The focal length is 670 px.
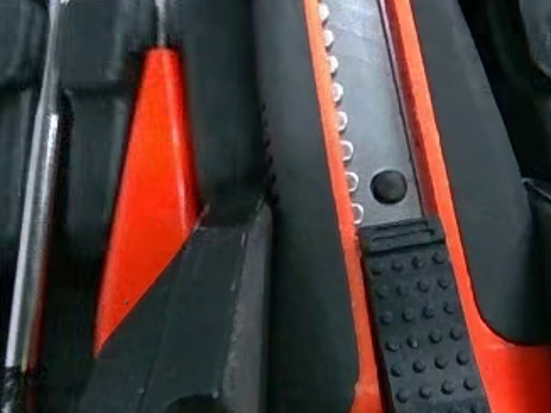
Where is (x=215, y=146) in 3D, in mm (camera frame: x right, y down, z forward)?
(-9, -9, 101)

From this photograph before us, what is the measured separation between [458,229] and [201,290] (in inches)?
1.48

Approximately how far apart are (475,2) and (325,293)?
0.05m

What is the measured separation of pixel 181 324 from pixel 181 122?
0.04 m

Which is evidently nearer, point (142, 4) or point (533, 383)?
point (533, 383)

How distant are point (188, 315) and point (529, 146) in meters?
0.06

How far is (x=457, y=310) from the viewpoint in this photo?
8.6 cm

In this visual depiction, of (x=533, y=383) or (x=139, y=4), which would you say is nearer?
(x=533, y=383)

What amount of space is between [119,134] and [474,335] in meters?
0.06

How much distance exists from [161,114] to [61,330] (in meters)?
0.04

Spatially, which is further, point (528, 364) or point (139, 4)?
point (139, 4)

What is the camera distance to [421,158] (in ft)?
0.32

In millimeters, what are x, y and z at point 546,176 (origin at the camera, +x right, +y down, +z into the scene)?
(39, -4, 93)

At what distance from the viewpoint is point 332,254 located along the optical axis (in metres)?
0.09

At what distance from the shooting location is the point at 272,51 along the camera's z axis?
0.341ft

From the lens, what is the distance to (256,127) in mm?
100

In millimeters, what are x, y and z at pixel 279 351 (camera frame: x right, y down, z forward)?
(1, 19, 89)

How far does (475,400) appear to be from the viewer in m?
0.08

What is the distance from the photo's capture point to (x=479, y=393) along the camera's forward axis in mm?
82

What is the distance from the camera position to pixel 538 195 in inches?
3.72

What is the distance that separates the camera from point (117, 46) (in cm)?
10.8
